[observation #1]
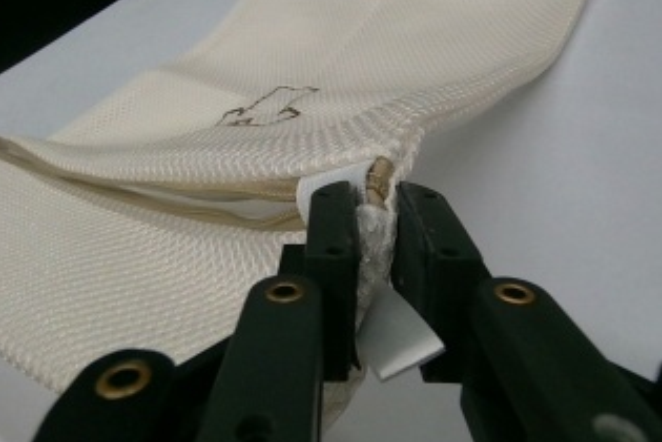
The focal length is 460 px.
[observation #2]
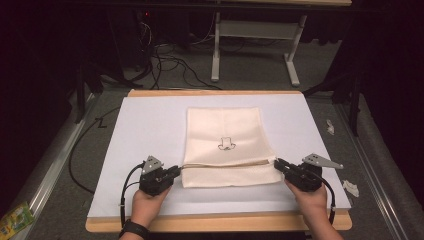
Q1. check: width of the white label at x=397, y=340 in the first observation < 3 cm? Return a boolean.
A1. true

